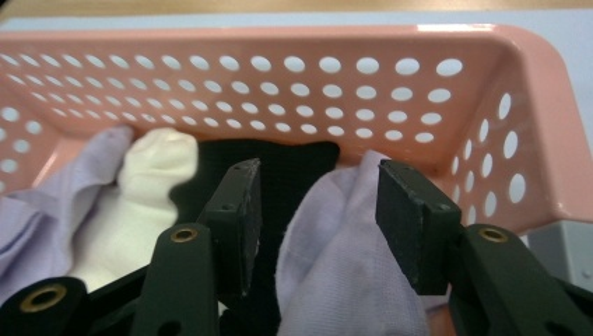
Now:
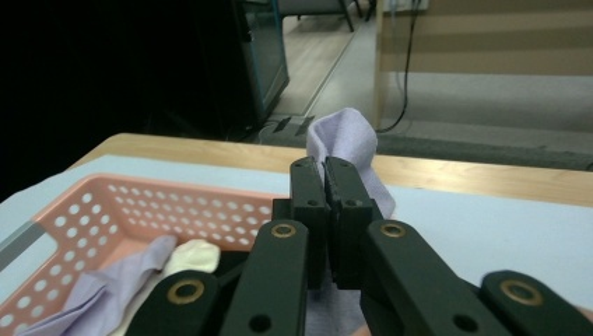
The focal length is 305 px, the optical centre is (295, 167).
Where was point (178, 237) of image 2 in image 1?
[135, 129]
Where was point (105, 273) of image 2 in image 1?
[42, 191]
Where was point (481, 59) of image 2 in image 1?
out of view
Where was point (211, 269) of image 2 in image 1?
[188, 175]
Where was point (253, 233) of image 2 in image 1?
[247, 110]
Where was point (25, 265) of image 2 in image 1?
out of view
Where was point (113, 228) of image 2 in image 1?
[35, 126]
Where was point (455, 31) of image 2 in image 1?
out of view
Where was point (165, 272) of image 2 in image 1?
[121, 185]
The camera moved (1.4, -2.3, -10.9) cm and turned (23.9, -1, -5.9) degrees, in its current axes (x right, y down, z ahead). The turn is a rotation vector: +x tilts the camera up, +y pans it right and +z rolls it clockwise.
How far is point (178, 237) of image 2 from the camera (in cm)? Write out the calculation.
Same point in image 1: (135, 129)
Lens distortion: small
Without the rotation = (135, 129) rotated by (-23.9, 1, 5.9) degrees = (136, 242)
Shift in x = 136 − 178 = -42 px
Pixels from centre = 136 − 295 = -159 px
Depth = (focal length × move right − pixels from centre × move ahead) / shift = (305 × 1.4 − (-159) × (-10.9)) / (-42) = (427 − 1733.1) / (-42) = -1306.1 / (-42) = 31.1 cm
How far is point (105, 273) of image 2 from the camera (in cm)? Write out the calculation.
Same point in image 1: (42, 191)
Lens distortion: small
Without the rotation = (42, 191) rotated by (-23.9, 1, 5.9) degrees = (16, 299)
Shift in x = 16 − 105 = -89 px
Pixels from centre = 16 − 295 = -279 px
Depth = (focal length × move right − pixels from centre × move ahead) / shift = (305 × 1.4 − (-279) × (-10.9)) / (-89) = (427 − 3041.1) / (-89) = -2614.1 / (-89) = 29.4 cm
